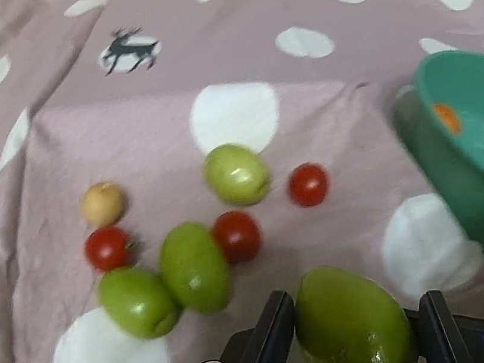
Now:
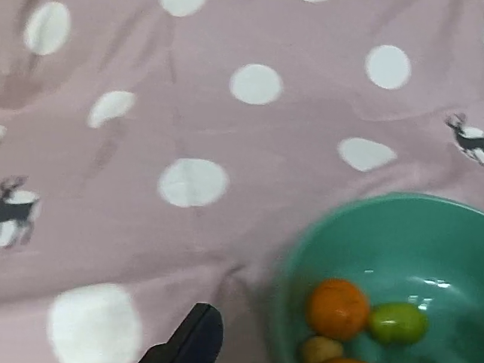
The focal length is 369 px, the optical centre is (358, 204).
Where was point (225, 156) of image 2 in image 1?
[328, 31]
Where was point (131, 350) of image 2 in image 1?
[269, 136]
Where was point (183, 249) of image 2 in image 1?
[304, 81]
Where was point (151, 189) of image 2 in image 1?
[269, 43]
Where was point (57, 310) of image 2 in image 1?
[203, 97]
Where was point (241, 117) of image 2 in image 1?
[337, 9]
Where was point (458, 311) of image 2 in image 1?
out of view
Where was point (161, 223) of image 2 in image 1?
[282, 64]
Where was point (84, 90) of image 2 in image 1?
out of view
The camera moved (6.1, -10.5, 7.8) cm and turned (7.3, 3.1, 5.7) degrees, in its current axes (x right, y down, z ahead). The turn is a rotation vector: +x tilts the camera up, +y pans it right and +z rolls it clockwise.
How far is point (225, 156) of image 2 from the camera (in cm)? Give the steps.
Same point in image 1: (328, 31)
Lens distortion: too large to triangulate
Depth: about 37.0 cm
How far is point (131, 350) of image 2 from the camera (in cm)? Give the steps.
Same point in image 1: (269, 136)
Lens distortion: too large to triangulate
Depth: about 19.7 cm
